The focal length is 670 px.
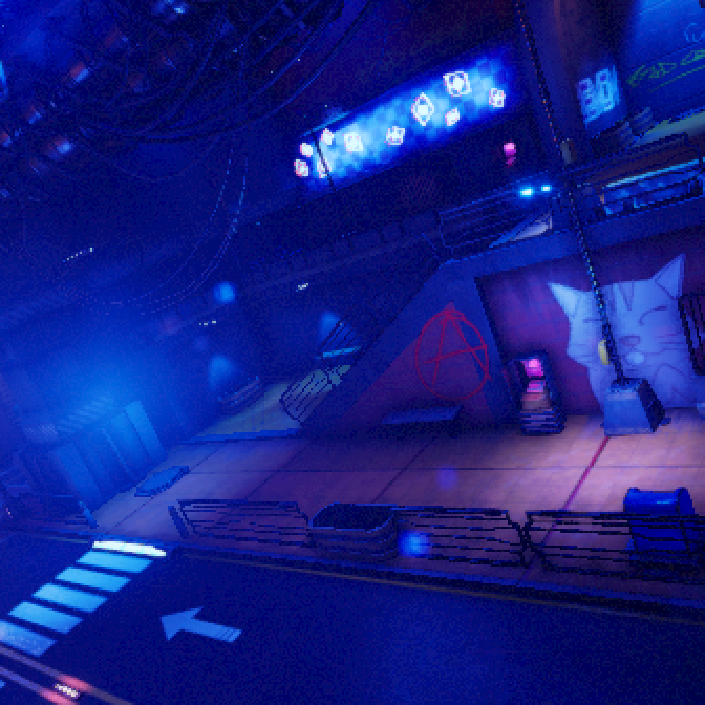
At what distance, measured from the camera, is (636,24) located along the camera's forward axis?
3044cm

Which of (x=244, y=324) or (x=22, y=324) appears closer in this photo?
(x=22, y=324)

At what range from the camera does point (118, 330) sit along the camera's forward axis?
93.5 ft

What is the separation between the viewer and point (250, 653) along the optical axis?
516 inches

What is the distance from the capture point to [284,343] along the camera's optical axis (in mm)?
31425

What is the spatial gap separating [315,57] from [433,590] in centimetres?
2708

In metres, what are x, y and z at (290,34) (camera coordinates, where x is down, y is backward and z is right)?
(-5.81, -12.84, -1.21)

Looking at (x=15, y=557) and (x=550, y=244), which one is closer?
(x=550, y=244)

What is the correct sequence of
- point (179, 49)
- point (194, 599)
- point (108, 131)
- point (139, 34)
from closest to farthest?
point (139, 34), point (179, 49), point (108, 131), point (194, 599)

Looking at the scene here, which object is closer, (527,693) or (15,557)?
(527,693)

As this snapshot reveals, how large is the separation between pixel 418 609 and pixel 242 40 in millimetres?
10954

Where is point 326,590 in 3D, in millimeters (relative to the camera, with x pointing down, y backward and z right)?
(5250, -14300, -620)

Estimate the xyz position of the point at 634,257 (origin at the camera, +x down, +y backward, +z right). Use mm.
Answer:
(-1970, -15138, 5997)

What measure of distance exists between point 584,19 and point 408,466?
69.5ft

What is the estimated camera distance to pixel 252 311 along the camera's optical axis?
3171 cm

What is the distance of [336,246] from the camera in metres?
27.4

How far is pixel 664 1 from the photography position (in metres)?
29.6

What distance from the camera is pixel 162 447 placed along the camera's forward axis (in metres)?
26.9

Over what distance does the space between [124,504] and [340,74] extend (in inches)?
853

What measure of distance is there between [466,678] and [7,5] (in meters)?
13.7

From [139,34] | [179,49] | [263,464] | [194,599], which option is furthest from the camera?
[263,464]

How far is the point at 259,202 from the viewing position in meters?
32.9

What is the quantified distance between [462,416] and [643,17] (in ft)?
69.6
